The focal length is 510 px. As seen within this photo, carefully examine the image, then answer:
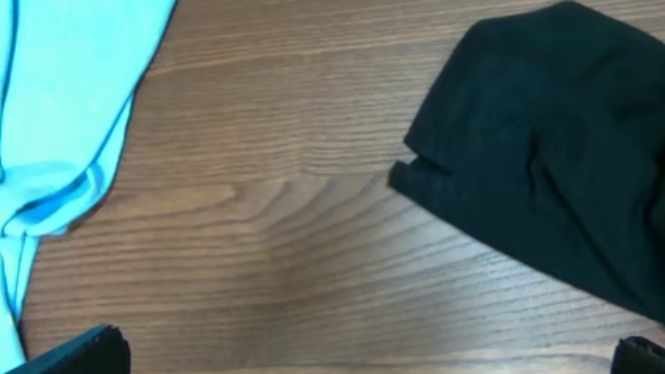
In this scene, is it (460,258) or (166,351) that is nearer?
(460,258)

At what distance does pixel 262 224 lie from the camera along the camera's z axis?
0.35m

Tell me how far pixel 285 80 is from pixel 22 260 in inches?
8.75

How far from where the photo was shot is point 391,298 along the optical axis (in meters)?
0.33

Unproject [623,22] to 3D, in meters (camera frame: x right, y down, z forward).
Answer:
(0.200, -0.113, 0.331)

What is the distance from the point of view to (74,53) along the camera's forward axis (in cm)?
37.9

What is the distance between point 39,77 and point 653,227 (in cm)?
43.1

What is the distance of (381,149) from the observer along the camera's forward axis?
34.7cm

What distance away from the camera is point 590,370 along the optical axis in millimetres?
309

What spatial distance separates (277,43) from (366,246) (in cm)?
15.8

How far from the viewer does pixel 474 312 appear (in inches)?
12.77

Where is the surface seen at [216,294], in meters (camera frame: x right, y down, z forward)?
(-0.077, 0.073, 0.351)

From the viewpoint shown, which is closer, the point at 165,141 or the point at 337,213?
the point at 337,213

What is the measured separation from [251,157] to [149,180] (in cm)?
7.4

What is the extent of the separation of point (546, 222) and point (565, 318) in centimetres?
6.2

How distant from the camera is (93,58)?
0.38 metres

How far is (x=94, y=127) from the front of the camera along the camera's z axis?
0.37m

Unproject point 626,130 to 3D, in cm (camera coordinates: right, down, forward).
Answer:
(18.9, -3.6, 31.0)

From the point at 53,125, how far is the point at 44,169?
3.3cm

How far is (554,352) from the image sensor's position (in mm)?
314

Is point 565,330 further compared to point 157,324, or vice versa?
point 157,324
